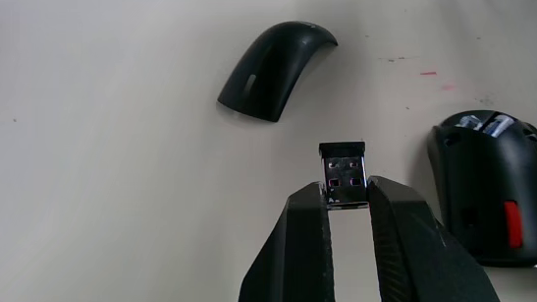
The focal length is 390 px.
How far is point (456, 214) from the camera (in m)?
0.195
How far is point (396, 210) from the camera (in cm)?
7.7
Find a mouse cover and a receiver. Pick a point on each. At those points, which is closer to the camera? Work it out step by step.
Mouse cover: at (273, 69), depth ~ 28.6 cm
Receiver: at (343, 174), depth ~ 10.9 cm
Depths: 10.9 < 28.6
Answer: receiver
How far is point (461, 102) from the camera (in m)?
0.264
